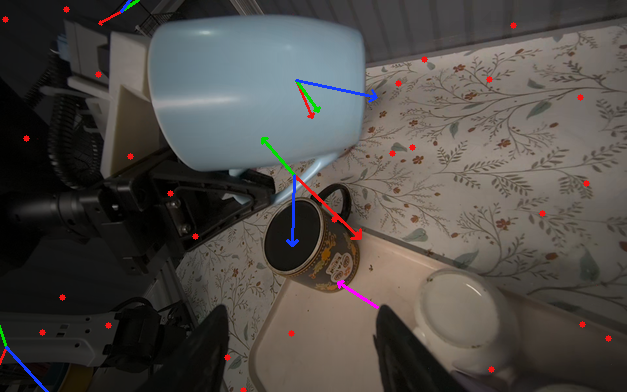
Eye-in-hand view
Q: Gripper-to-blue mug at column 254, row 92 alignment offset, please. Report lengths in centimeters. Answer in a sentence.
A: Depth aside, aligning with the blue mug at column 254, row 92 needs a move of 2.0 cm to the left and 8.0 cm up.
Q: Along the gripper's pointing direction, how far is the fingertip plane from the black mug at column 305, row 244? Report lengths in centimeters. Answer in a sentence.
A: The forward distance from the fingertips along the gripper's axis to the black mug at column 305, row 244 is 15.5 cm.
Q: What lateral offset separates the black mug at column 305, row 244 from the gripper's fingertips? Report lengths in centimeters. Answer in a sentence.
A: Seen from the wrist camera, the black mug at column 305, row 244 is offset from the fingertips by 0.7 cm to the right.
